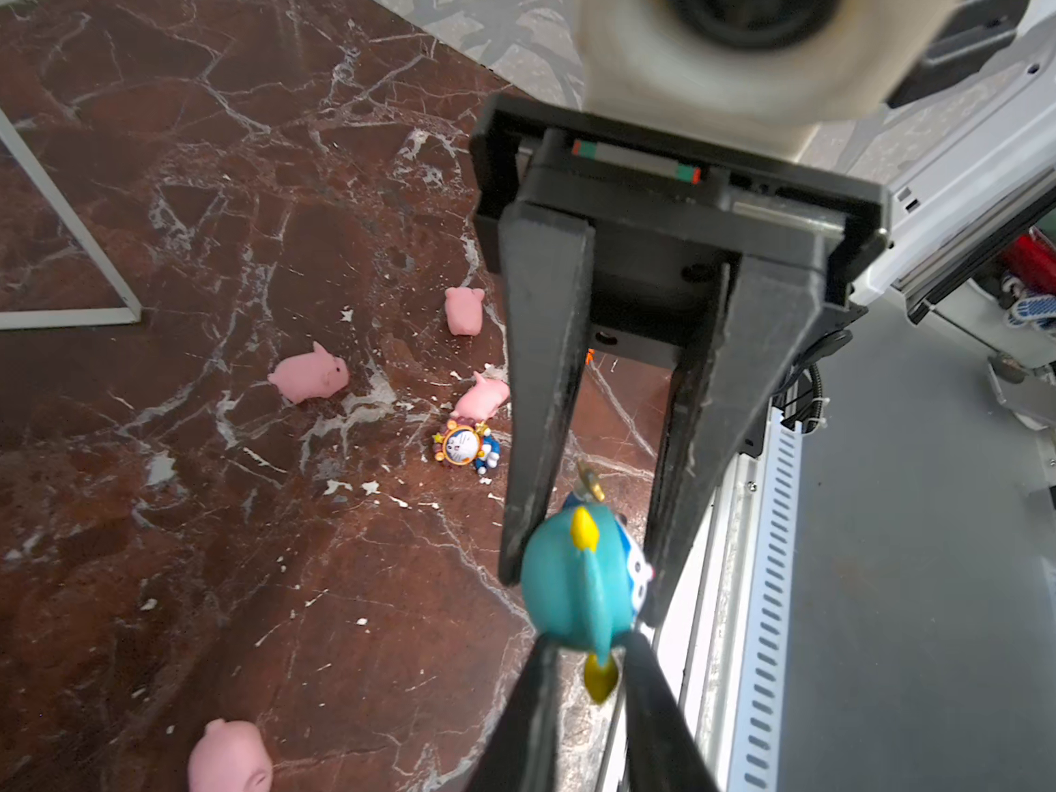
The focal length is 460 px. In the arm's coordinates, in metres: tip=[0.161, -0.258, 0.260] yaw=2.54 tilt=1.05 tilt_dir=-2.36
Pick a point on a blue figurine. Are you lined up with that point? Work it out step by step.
Blue figurine: pixel (588, 573)
Spot straight below the gripper: (588, 661)
Error right in the image: about -0.004 m
Error up in the image: about 0.013 m
Image right, in the arm's axes = (cos(yaw), sin(yaw)) = (cos(2.54), sin(2.54)) = (-0.824, 0.566)
Image up, in the arm's axes = (-sin(yaw), cos(yaw)) = (-0.566, -0.824)
Move = error right * image right + error up * image up = -0.004 * (-0.824, 0.566) + 0.013 * (-0.566, -0.824) = (-0.004, -0.013) m
Goal = tip + move = (0.161, -0.258) + (-0.004, -0.013) = (0.157, -0.271) m
Distance to move = sqrt((-0.004)^2 + (-0.013)^2) = 0.014 m
Lined up (within 0.02 m)? 0.014 < 0.02, so yes
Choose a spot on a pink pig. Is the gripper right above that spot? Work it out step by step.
Pink pig: pixel (315, 373)
Spot straight below the gripper: (588, 661)
Error right in the image: about -0.136 m
Error up in the image: about 0.183 m
Image right, in the arm's axes = (cos(yaw), sin(yaw)) = (cos(2.54), sin(2.54)) = (-0.824, 0.566)
Image up, in the arm's axes = (-sin(yaw), cos(yaw)) = (-0.566, -0.824)
Move = error right * image right + error up * image up = -0.136 * (-0.824, 0.566) + 0.183 * (-0.566, -0.824) = (0.008, -0.228) m
Goal = tip + move = (0.161, -0.258) + (0.008, -0.228) = (0.169, -0.486) m
Distance to move = sqrt(0.008^2 + (-0.228)^2) = 0.228 m
Lined up (within 0.02 m)? 0.228 >= 0.02, so no
